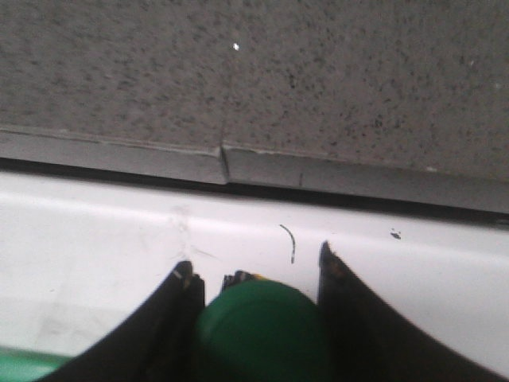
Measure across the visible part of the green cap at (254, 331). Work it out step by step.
True size ~ 3.1 cm
Endpoints: (196, 331), (323, 331)
Apparent size = 323 - 196 = 127 px
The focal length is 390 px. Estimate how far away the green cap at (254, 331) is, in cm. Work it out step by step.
Depth = focal length * true size / apparent size = 390 * 3.1 / 127 = 9.5 cm
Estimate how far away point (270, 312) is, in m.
0.097
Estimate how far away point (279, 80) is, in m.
0.190
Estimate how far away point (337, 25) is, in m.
0.199
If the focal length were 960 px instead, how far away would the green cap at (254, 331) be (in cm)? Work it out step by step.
Depth = focal length * true size / apparent size = 960 * 3.1 / 127 = 23.4 cm
